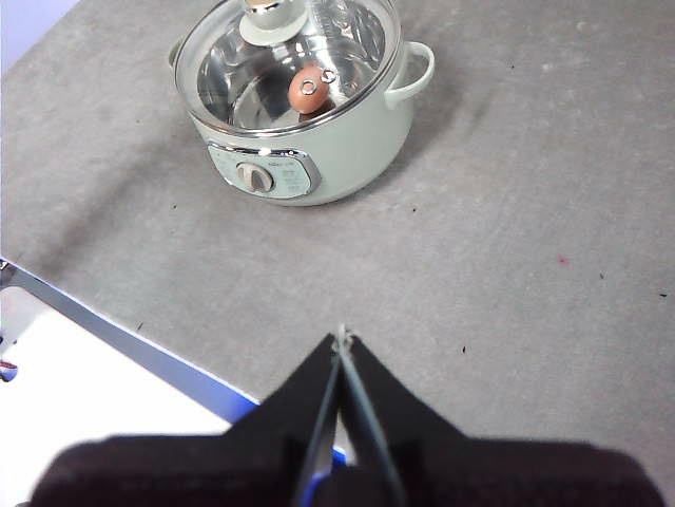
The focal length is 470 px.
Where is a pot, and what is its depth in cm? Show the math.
Pixel: (317, 158)
Endpoints: (185, 103), (411, 103)
Apparent size = 411 - 185 = 226 px
Real size ≈ 22.9 cm
Distance from the camera = focal length · real size / apparent size = 470 · 22.9 / 226 = 47.6 cm
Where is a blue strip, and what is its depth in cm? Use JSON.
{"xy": [117, 322], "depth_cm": 52.6}
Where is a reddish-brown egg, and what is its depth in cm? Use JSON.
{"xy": [308, 94], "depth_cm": 52.4}
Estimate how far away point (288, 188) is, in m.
0.480
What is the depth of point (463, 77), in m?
0.600
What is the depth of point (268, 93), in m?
0.575
